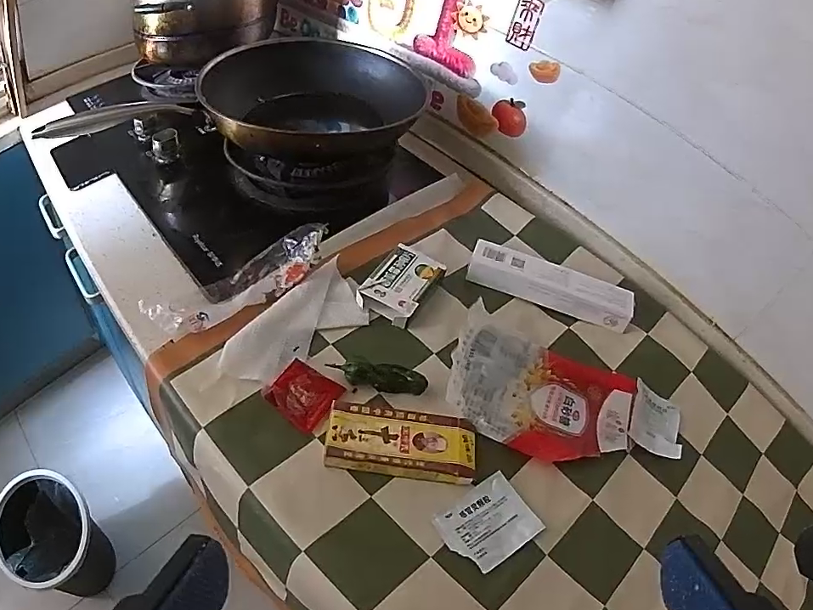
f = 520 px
Input: Is the cardboard box located at (365, 437) narrower than a width of 100 millimeters? (Y/N)
Output: Y
Input: Where the round white-rimmed trash bin located at (45, 537) is the reference, is the cardboard box located at (365, 437) right or left of it in the photo?
Output: right
Input: To reach where the cardboard box located at (365, 437) sits, must the round white-rimmed trash bin located at (45, 537) move closer to the camera or farther from the camera?
Output: closer
Input: If the robot picked up the round white-rimmed trash bin located at (45, 537), which way would it have to carry it in the image to reach the cardboard box located at (365, 437), down or up?
Output: up
